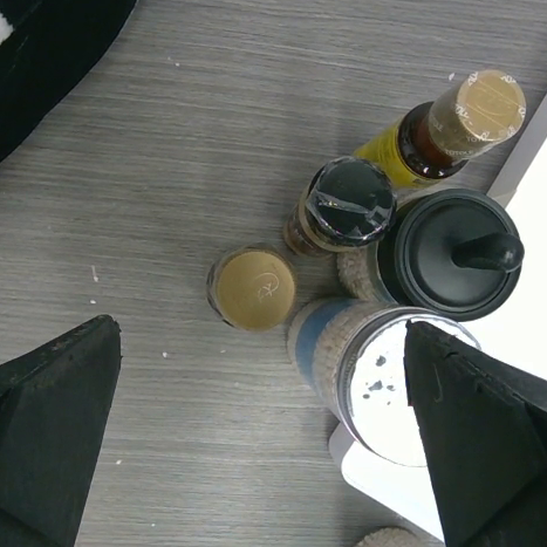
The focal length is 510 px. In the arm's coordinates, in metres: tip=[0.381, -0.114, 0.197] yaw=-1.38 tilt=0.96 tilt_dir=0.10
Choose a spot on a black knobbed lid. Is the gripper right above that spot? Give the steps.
Black knobbed lid: at (453, 260)
Where the gripper would land: (252, 326)
Gap right in the picture ≈ 0.094 m
Gap up in the picture ≈ 0.027 m
Picture right, in the arm's axes = (cos(yaw), sin(yaw)) = (cos(-1.38), sin(-1.38)) = (0.190, -0.982)
Picture up, in the arm's axes = (-sin(yaw), cos(yaw)) = (0.982, 0.190)
Move = gap right × picture right + gap up × picture up = 0.094 × (0.190, -0.982) + 0.027 × (0.982, 0.190) = (0.044, -0.087) m
Goal = tip + move = (0.381, -0.114) + (0.044, -0.087) = (0.425, -0.201) m
Length of the move = √(0.044² + (-0.087)²) = 0.097 m
Lined up (within 0.02 m)? 0.097 ≥ 0.02, so no
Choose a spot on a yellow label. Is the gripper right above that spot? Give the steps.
Yellow label: at (381, 151)
Where the gripper would land: (252, 326)
Gap right in the picture ≈ 0.071 m
Gap up in the picture ≈ 0.085 m
Picture right, in the arm's axes = (cos(yaw), sin(yaw)) = (cos(-1.38), sin(-1.38)) = (0.190, -0.982)
Picture up, in the arm's axes = (-sin(yaw), cos(yaw)) = (0.982, 0.190)
Move = gap right × picture right + gap up × picture up = 0.071 × (0.190, -0.982) + 0.085 × (0.982, 0.190) = (0.097, -0.054) m
Goal = tip + move = (0.381, -0.114) + (0.097, -0.054) = (0.478, -0.168) m
Length of the move = √(0.097² + (-0.054)²) = 0.111 m
Lined up (within 0.02 m)? 0.111 ≥ 0.02, so no
